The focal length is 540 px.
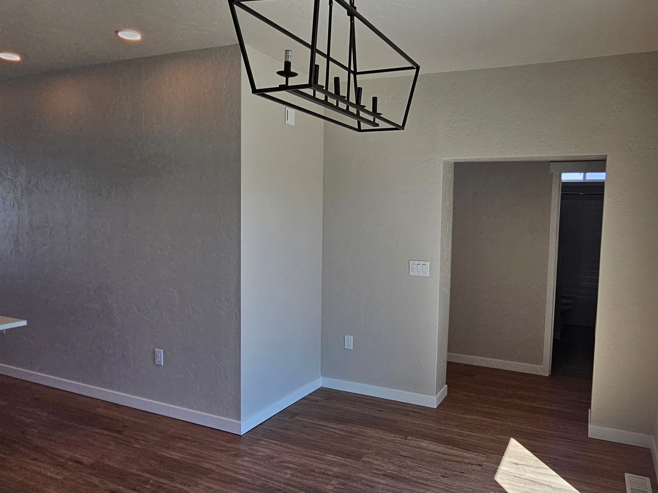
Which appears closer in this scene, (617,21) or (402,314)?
(617,21)

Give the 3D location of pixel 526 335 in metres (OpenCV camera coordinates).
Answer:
(1.91, 0.86, 5.06)

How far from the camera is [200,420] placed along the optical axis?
388 cm

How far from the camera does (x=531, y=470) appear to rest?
10.1ft

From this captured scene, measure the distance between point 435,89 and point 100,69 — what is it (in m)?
2.46

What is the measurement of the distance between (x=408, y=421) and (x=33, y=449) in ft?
8.00

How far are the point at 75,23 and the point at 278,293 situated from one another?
2085mm

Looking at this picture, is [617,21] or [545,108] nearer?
[617,21]

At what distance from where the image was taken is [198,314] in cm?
385

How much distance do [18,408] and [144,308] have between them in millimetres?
1207

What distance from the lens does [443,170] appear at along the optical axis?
400 centimetres

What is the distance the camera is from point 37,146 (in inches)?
179

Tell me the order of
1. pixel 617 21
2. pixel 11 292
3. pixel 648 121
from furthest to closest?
pixel 11 292, pixel 648 121, pixel 617 21

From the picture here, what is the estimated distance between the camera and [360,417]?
3972 millimetres

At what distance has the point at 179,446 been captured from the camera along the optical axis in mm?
3544

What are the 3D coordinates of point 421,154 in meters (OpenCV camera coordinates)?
(0.70, -0.69, 4.05)

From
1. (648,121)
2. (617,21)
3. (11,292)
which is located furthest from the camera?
(11,292)

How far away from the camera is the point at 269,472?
3.17 m

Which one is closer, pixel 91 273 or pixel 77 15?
pixel 77 15

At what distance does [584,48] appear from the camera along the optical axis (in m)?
3.25

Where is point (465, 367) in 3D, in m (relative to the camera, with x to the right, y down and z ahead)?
(1.36, 1.20, 5.27)

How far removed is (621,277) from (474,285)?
1984 millimetres

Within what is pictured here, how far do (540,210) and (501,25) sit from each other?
2.42 meters
